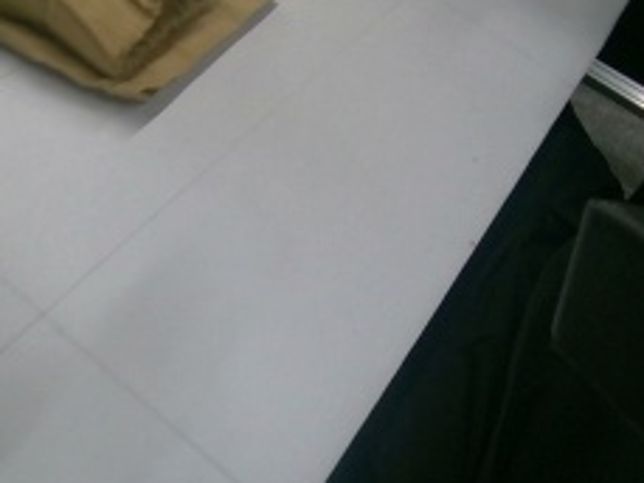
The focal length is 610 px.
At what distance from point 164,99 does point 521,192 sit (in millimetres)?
211

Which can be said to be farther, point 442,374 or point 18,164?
point 442,374

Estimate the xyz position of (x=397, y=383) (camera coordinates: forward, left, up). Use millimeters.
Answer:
(237, -28, -54)

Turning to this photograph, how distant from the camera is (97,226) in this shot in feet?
0.706

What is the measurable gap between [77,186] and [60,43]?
0.069 metres

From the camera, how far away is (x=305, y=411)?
0.205 metres

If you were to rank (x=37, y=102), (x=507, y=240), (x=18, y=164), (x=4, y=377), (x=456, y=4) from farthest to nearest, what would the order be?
1. (x=456, y=4)
2. (x=507, y=240)
3. (x=37, y=102)
4. (x=18, y=164)
5. (x=4, y=377)

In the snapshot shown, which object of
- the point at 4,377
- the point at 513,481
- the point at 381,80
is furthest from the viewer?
the point at 381,80

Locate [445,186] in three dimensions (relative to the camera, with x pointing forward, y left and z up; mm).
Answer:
(294, -55, 25)

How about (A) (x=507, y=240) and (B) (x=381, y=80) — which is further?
(A) (x=507, y=240)

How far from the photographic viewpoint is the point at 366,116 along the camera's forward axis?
0.302 metres

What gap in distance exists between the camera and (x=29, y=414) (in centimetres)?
17.0

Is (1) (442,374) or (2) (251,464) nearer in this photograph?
(2) (251,464)

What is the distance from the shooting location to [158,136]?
0.819ft

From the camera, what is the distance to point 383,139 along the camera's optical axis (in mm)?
298

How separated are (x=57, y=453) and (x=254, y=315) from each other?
0.083 metres

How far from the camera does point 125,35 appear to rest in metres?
0.239

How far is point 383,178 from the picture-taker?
0.283 meters

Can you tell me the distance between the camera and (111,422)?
0.178 m

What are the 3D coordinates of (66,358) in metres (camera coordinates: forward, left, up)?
(0.184, 0.082, -0.037)

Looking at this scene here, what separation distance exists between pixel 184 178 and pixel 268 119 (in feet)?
0.183

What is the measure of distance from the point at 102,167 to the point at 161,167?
0.078ft

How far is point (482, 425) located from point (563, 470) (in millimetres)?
35
